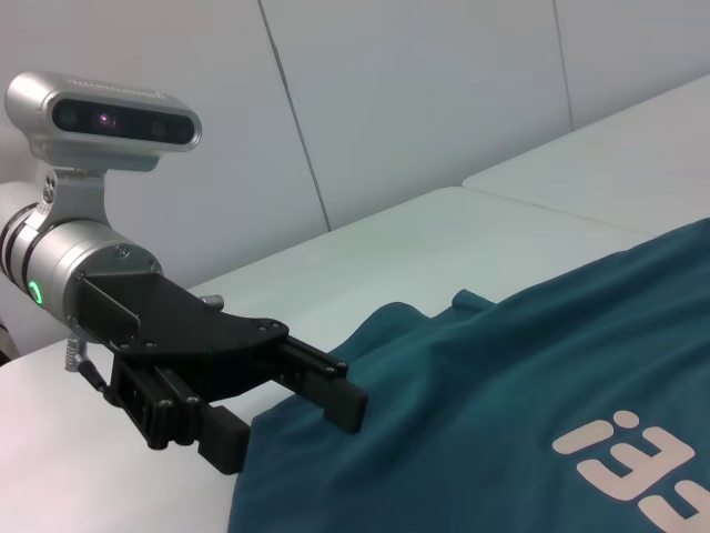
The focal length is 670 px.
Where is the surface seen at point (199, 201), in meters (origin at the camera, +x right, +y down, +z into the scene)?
(-0.201, -0.084, 0.835)

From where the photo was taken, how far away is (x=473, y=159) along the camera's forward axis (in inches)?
37.22

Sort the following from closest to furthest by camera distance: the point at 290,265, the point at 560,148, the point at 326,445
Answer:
the point at 326,445 → the point at 290,265 → the point at 560,148

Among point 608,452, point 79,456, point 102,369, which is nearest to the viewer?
point 608,452

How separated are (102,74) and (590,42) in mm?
646

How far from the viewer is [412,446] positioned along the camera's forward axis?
40.7 cm

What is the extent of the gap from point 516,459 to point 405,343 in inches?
5.73

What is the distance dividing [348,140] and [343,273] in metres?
0.238

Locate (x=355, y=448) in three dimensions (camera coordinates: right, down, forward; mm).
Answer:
(-4, 110, 416)

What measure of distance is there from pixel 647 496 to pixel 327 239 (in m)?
0.555

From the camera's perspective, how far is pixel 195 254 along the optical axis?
0.848m

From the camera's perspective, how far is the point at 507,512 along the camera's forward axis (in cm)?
34.6

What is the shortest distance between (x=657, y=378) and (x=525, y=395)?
7.8 cm

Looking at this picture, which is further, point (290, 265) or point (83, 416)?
point (290, 265)

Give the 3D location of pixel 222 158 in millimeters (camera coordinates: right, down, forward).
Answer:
(-171, -137, 829)

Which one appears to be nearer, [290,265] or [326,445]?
[326,445]

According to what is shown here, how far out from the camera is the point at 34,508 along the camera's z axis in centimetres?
47.2

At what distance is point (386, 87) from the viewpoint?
871mm

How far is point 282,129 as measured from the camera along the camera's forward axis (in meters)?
0.844

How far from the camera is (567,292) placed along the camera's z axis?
51.2cm

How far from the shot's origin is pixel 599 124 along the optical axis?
3.094 feet

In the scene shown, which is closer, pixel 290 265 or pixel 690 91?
pixel 290 265

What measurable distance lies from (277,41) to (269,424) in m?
0.513
